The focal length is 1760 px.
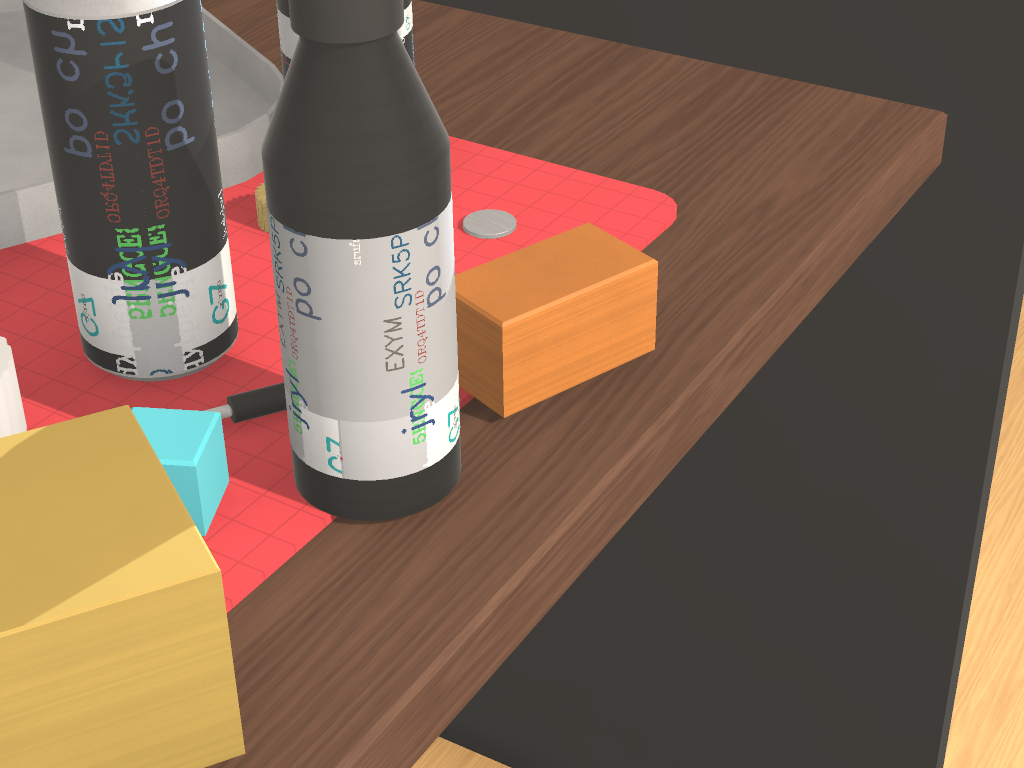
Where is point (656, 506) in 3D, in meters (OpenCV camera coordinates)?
(0.095, 0.081, 1.161)

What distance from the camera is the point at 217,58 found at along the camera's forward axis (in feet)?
2.654

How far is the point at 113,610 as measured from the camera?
40.2 cm

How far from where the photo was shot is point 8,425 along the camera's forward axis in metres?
0.544

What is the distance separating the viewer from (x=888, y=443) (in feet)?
3.409

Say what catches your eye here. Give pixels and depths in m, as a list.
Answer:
- coin (489, 224): 0.674 m
- bottle (363, 266): 0.475 m

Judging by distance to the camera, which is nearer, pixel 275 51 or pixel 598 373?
pixel 598 373

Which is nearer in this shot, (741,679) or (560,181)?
(560,181)

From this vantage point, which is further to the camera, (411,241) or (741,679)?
(741,679)

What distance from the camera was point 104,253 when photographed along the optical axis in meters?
0.558

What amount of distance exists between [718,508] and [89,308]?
63.0 centimetres

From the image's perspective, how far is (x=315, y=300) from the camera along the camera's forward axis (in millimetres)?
484

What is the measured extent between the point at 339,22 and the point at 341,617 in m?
0.163

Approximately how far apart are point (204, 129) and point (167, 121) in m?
0.017

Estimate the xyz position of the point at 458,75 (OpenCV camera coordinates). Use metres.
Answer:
(-0.025, -0.141, 0.805)

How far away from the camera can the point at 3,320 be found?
2.042 ft

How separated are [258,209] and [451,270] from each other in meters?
0.194

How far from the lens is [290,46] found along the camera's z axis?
2.251 ft
